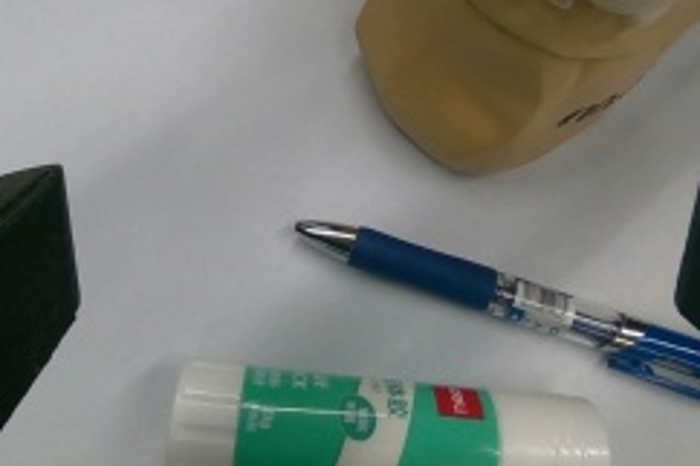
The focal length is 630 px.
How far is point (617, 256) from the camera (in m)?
0.18
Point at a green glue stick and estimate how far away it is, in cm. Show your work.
Location: (273, 424)
Endpoints: (173, 418), (609, 455)
Size in the image = sqrt((609 - 173)^2 + (455 - 418)^2) = 438 px
True size ≈ 9.5 cm
Distance = focal length * true size / size in the image = 630 * 9.5 / 438 = 13.7 cm
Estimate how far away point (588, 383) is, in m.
0.17
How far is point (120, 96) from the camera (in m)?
0.18
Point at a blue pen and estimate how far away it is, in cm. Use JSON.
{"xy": [678, 363], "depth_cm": 16.4}
